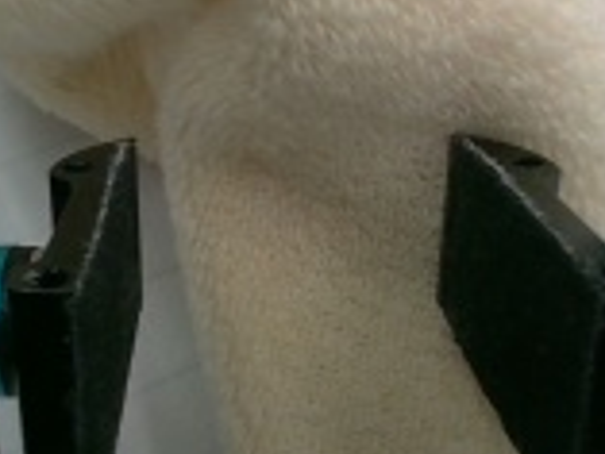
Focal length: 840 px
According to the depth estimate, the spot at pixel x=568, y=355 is 7.9 cm from the camera.
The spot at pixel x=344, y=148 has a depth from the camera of 10.5 cm.
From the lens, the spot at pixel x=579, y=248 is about 8.0 cm away.
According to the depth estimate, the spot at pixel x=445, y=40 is 9.8 cm from the camera.
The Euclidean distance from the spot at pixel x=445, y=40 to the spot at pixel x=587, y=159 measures 2.5 cm.
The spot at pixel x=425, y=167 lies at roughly 10.8 cm from the camera.
